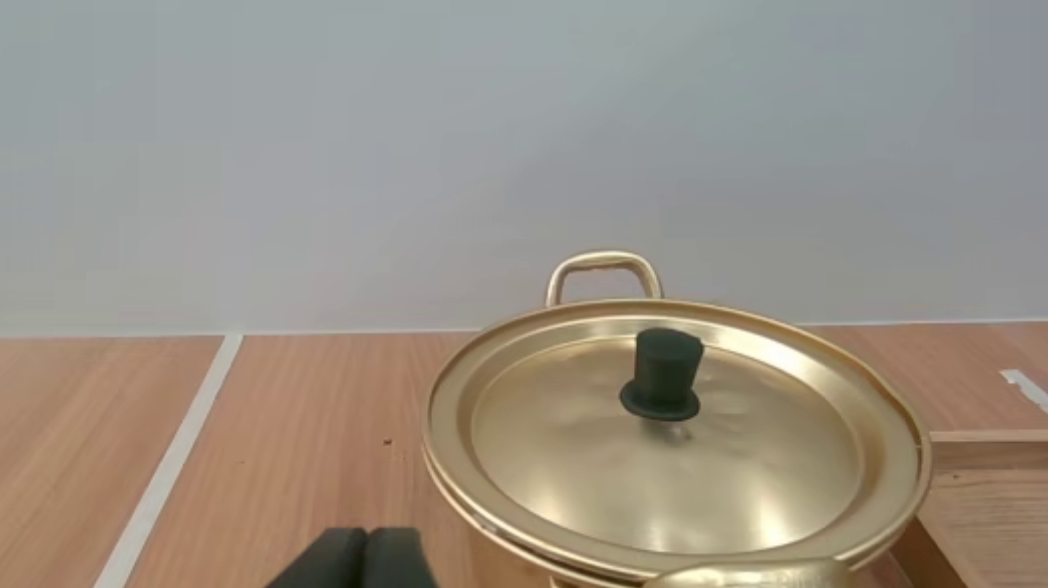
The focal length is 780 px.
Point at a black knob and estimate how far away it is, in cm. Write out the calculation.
Position in the image: (669, 356)
Edge pixels: (659, 420), (665, 330)
Span in pixels = sqrt((665 - 659)^2 + (420 - 330)^2) = 90 px
Actual span ≈ 3.1 cm
Depth = focal length * actual span / span in pixels = 780 * 3.1 / 90 = 26.9 cm
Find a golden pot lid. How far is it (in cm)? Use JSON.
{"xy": [629, 458], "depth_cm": 25.1}
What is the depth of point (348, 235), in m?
0.459
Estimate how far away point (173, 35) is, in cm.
39.8
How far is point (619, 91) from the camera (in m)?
0.412
